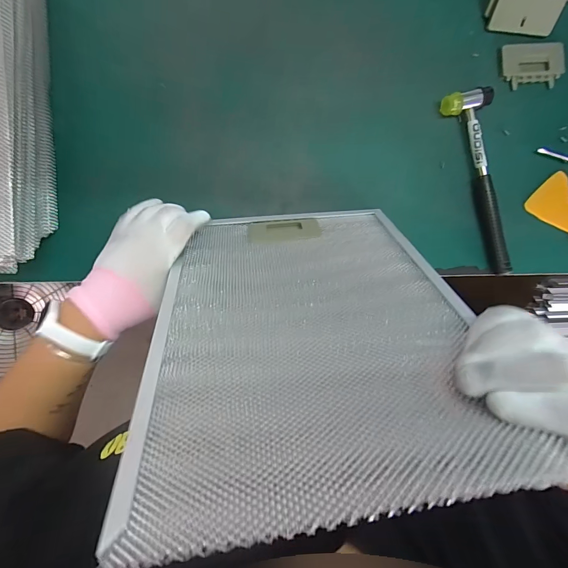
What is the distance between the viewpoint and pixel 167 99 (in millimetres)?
408

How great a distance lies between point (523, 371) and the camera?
0.184 metres

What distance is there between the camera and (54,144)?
0.408 meters

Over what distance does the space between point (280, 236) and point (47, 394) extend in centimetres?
28.7

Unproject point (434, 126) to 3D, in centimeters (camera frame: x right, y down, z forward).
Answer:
(20.6, -21.6, 45.2)

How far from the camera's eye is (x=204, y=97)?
1.368 ft

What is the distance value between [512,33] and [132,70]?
0.493m

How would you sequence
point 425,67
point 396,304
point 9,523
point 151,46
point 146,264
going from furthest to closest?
point 425,67
point 151,46
point 146,264
point 396,304
point 9,523

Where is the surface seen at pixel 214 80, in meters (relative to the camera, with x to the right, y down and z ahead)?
(-0.089, -0.259, 0.419)

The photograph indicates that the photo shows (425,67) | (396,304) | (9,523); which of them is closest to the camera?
(9,523)

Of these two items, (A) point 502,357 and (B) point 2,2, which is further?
(B) point 2,2

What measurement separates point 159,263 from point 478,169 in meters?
0.414

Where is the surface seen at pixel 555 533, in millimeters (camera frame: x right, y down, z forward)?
(184, 169, 223)

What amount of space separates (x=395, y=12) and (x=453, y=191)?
0.842ft

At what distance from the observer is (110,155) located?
0.401 m

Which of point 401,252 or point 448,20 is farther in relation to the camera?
point 448,20

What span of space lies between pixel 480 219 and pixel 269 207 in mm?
284

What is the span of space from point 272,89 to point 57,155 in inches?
11.18

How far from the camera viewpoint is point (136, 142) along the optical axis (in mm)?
406

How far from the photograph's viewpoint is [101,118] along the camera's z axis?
390 millimetres

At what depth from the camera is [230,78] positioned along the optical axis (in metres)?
0.423

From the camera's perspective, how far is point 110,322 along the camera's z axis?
1.028 ft

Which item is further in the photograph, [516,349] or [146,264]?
[146,264]
